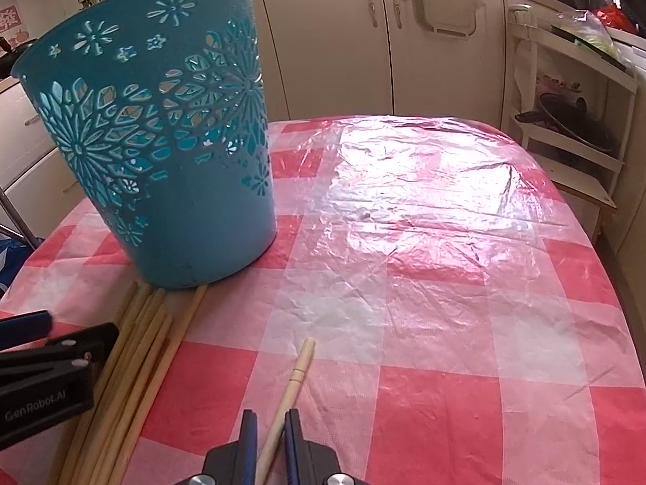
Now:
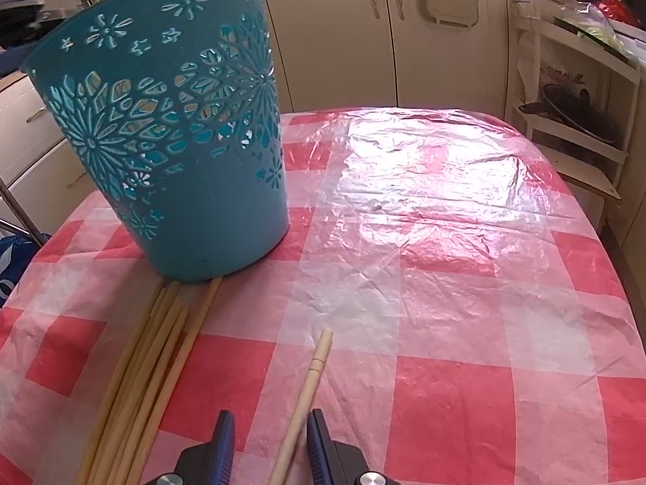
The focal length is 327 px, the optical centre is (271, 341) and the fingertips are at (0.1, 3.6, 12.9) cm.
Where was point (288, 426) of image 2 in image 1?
[267, 434]
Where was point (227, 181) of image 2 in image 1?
[211, 188]
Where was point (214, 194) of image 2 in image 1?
[198, 201]
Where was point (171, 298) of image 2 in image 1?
[156, 305]
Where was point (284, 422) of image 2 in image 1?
[264, 430]
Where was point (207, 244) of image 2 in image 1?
[192, 251]
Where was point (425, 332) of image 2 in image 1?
[410, 341]
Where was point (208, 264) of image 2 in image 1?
[193, 271]
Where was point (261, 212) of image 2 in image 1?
[246, 220]
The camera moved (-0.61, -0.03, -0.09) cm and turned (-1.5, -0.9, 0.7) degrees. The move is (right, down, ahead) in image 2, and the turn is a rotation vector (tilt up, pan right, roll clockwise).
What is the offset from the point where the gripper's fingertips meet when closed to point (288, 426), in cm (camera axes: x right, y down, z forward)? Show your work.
In image 1: (267, 434)
Lens distortion: small
Corrected for the turn = (267, 434) rotated by (1.5, 0.9, -0.7) degrees = (273, 425)
Shift in x = 273 - 288 = -15 px
Pixels from centre = 273 - 271 = 2 px
Depth = (focal length * move right - pixels from centre * move ahead) / shift = (327 * (-0.61) - 2 * (-0.09)) / (-15) = (-199.47 - (-0.18)) / (-15) = -199.29 / (-15) = 13.3 cm
Right of the camera = (x - centre x) * depth / focal length = (288 - 271) * 13.3 / 327 = 0.7 cm
Down from the camera = (y - centre y) * depth / focal length = (426 - 341) * 13.3 / 327 = 3.5 cm
Offset = (right, down, depth) - fingertips = (0.7, 3.5, 13.3) - (0.1, 3.6, 12.9) = (0.6, -0.1, 0.4) cm
Between the fingers? yes
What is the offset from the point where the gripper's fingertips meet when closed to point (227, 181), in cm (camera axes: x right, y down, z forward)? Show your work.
In image 1: (211, 188)
Lens distortion: too large to triangulate
Depth by eye: about 13.9 cm
Right of the camera: about -2.1 cm
Down from the camera: about -7.5 cm
Offset = (right, down, depth) - fingertips = (-2.1, -7.5, 13.9) - (0.1, 3.6, 12.9) = (-2.2, -11.1, 1.0) cm
Between the fingers? no
